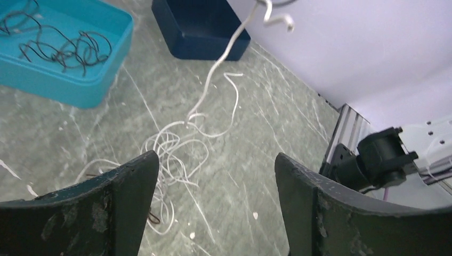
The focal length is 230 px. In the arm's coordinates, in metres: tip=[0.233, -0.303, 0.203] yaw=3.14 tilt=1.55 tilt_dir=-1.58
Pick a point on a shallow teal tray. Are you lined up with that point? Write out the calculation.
Shallow teal tray: pixel (37, 77)
Going straight down, the gripper lands at: (157, 229)
Offset right in the image ≈ -0.191 m
Offset up in the image ≈ 0.151 m
Image right, in the arm's axes = (cos(yaw), sin(yaw)) = (cos(3.14), sin(3.14)) = (-1.000, 0.002)
Image up, in the arm's axes = (-sin(yaw), cos(yaw)) = (-0.002, -1.000)
Move = offset right * image right + offset up * image up = -0.191 * (-1.000, 0.002) + 0.151 * (-0.002, -1.000) = (0.191, -0.151) m
Target = tip + move = (0.233, -0.303) + (0.191, -0.151) = (0.424, -0.454) m
Distance to move = sqrt(0.191^2 + (-0.151)^2) = 0.243 m
Lined up (within 0.02 m)? 0.243 >= 0.02, so no
